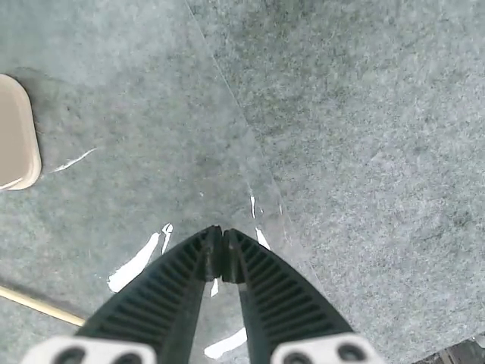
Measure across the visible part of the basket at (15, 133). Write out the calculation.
Physical span: about 6.8 cm
Edges: (20, 84), (20, 189)
Apparent span = 189 - 84 = 105 px
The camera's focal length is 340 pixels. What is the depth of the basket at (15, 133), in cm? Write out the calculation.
Distance from the camera = focal length * physical span / apparent span = 340 * 6.8 / 105 = 22.0 cm
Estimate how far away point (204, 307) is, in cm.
26.2
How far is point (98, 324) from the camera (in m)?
0.081
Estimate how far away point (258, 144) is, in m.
0.230
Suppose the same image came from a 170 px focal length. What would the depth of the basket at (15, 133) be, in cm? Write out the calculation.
Distance from the camera = focal length * physical span / apparent span = 170 * 6.8 / 105 = 11.0 cm
